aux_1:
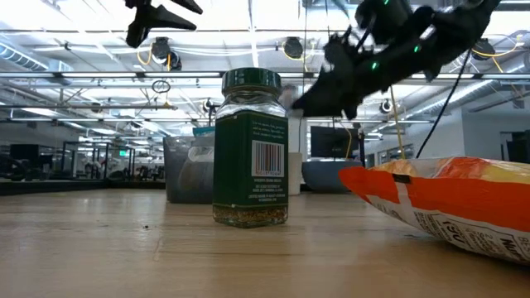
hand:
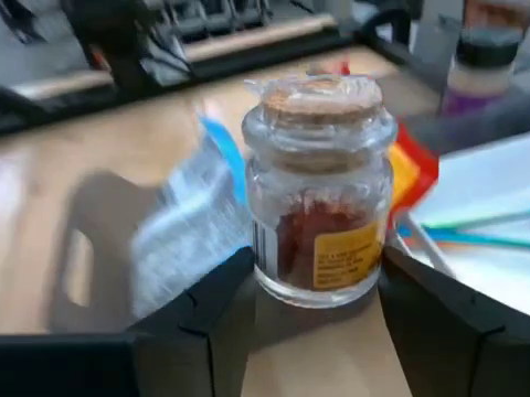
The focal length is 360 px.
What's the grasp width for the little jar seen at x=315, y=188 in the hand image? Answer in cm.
about 3.3 cm
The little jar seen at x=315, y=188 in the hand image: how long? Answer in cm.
about 5.8 cm
